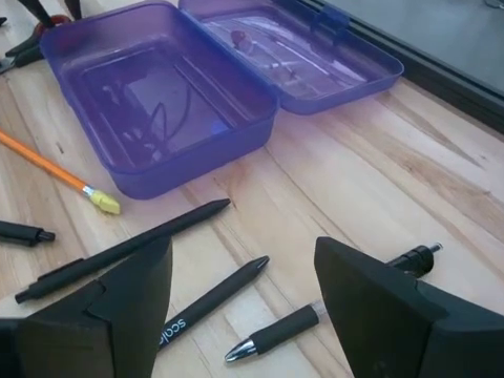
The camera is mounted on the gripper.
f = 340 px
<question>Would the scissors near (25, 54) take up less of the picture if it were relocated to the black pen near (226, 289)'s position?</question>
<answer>No.</answer>
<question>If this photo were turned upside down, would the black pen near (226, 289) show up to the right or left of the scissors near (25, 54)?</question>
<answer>Left.</answer>
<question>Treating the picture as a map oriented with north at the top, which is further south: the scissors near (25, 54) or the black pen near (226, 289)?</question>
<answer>The black pen.</answer>
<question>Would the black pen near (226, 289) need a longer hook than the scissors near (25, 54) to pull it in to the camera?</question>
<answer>No.</answer>
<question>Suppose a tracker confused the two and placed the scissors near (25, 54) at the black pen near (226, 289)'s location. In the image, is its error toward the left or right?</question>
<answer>Right.</answer>
